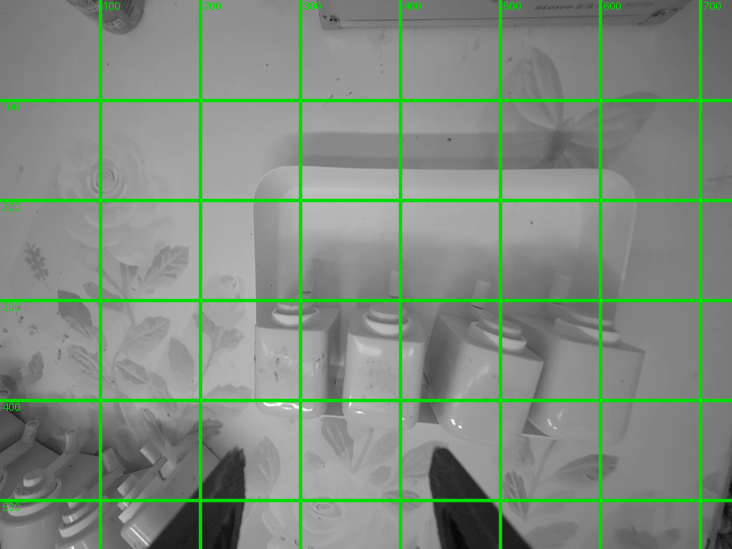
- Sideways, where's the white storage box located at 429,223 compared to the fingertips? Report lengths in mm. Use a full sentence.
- The TCP must translate sideways to align with the white storage box located at 429,223, by 77 mm right.
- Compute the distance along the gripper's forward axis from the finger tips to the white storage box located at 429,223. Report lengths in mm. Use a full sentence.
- Moving straight along its axis, the tool tip reaches the level of the white storage box located at 429,223 after 198 mm.
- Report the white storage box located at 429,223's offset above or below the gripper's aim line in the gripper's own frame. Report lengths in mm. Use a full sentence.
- In the wrist view, the vertical jog that puts the tool tip in line with the white storage box located at 429,223 is 14 mm up.
